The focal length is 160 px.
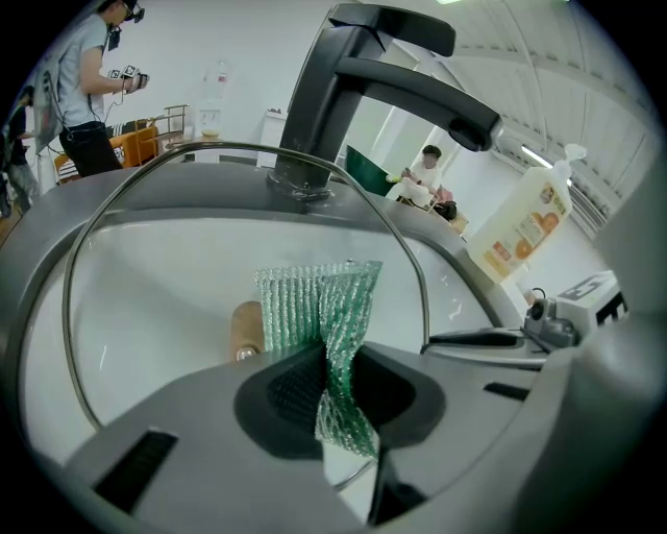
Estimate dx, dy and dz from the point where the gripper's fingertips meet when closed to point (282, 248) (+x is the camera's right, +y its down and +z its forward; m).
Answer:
(-0.053, -0.068, 0.027)

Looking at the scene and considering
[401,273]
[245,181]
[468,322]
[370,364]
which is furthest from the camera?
[401,273]

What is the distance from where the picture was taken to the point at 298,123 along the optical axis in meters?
0.10

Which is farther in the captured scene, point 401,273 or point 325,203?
point 401,273

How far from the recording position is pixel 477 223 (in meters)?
3.21

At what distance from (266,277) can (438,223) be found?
0.35 m

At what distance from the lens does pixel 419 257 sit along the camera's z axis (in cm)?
21.3

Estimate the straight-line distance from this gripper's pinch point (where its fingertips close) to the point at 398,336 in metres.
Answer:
0.18

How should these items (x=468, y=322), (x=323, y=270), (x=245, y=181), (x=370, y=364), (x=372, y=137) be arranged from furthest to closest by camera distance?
(x=372, y=137) > (x=468, y=322) > (x=245, y=181) > (x=323, y=270) > (x=370, y=364)

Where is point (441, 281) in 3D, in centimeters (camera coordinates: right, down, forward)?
(15.3, 2.2, 19.7)

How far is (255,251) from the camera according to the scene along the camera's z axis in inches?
4.97

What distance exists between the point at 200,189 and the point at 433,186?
229.5cm

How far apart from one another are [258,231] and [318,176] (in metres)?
0.07

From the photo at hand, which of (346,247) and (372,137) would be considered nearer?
(346,247)

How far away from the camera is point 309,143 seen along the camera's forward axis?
108 millimetres

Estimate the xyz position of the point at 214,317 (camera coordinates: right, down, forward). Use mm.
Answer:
(-116, 51, 128)

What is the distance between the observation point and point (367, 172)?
1905 millimetres

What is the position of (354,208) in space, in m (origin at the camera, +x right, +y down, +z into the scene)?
(0.024, -0.064, 0.169)

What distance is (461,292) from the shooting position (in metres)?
0.18

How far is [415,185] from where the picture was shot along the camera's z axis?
1673 millimetres

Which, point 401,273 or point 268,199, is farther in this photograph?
point 401,273

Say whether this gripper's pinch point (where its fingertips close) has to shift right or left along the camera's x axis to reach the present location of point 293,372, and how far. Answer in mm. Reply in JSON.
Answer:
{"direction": "left", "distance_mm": 28}

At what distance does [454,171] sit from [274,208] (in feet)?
14.22

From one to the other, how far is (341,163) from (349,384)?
259.1 centimetres

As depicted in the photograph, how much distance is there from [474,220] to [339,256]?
504.0 centimetres

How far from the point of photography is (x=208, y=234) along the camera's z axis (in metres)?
0.10

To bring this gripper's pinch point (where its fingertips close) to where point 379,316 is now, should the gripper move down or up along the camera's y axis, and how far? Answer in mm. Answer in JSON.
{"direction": "down", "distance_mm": 31}
